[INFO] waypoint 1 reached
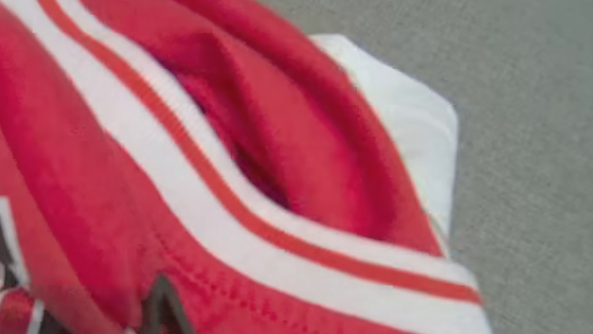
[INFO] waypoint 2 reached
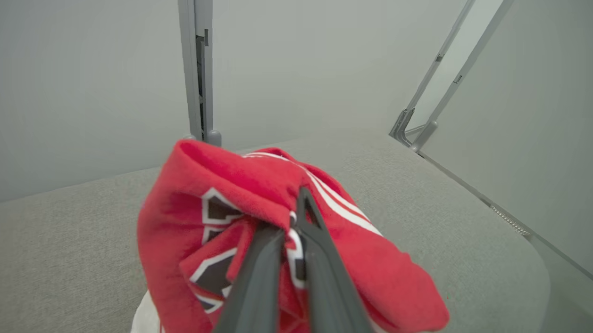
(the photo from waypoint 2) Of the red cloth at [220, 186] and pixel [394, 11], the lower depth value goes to the red cloth at [220, 186].
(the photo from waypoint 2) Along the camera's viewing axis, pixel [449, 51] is 104.4 cm out.
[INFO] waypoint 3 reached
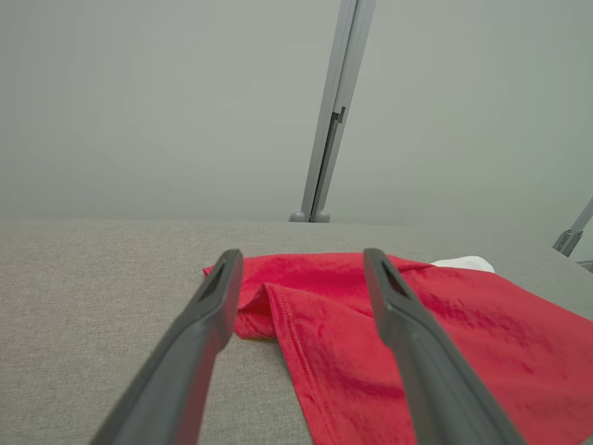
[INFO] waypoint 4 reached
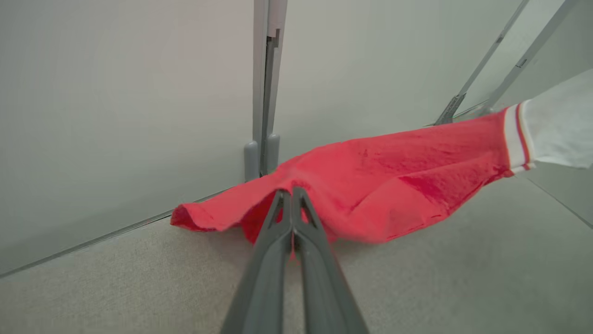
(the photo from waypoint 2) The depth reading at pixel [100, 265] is 22.8 cm.
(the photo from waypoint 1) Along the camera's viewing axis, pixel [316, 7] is 25.4 cm out.
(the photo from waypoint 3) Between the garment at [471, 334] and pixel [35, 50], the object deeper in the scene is pixel [35, 50].
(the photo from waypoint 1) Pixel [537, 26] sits 29.3 cm from the camera.
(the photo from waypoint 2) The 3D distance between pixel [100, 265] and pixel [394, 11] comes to 96.4 cm.
